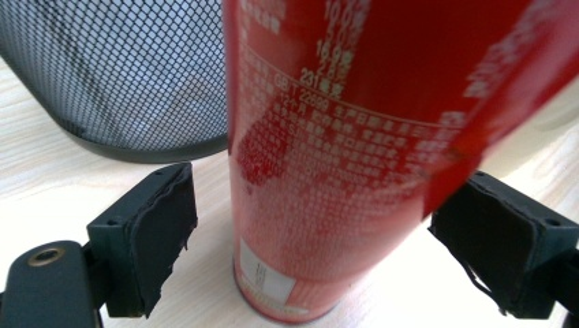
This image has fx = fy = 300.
**how far is it point (217,284) to point (38,70)
Give it in cm. Roughly is fine. Tell me briefly.**
Estimated: 15 cm.

**Estimate the distance that separates point (187,252) and point (499,254). Give it in cm. Roughly is fine. Answer in a sentence.**
That's roughly 15 cm.

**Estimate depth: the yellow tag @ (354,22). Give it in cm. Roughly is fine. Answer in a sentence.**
I can't tell, because I don't see any yellow tag.

**Is a can in the frame? Reply YES or NO.**
YES

